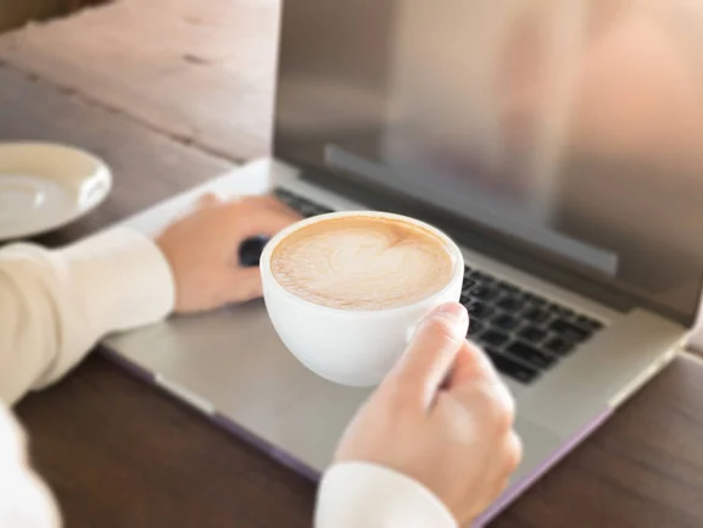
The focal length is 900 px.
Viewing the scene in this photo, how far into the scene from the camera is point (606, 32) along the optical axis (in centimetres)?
51

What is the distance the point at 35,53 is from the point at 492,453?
0.80m

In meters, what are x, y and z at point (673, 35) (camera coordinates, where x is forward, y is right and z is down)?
(0.49, 0.18, -0.12)

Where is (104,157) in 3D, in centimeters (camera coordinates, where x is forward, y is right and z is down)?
(76, -21, -9)

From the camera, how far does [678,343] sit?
53 cm

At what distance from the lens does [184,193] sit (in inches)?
27.2

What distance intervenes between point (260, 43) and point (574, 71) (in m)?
0.51

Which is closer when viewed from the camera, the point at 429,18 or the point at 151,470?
the point at 151,470

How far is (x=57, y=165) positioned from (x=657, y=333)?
0.46 metres

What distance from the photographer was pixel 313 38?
0.65 m

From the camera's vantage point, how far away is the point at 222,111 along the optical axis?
33.2 inches

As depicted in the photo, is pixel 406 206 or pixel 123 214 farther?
pixel 123 214

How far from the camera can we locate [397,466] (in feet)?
1.01

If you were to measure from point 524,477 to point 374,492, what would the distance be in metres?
0.15

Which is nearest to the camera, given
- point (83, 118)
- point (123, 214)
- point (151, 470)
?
point (151, 470)

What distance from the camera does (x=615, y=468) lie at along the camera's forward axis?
455 millimetres

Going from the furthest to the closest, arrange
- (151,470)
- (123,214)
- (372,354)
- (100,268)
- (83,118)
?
1. (83,118)
2. (123,214)
3. (100,268)
4. (151,470)
5. (372,354)

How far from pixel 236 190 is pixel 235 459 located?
10.4 inches

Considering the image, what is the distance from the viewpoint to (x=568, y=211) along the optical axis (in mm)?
567

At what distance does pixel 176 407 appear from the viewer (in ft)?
1.60

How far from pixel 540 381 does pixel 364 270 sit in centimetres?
21

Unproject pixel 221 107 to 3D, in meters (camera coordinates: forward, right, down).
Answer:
(0.85, -0.12, -0.15)

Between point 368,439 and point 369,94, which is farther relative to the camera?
point 369,94
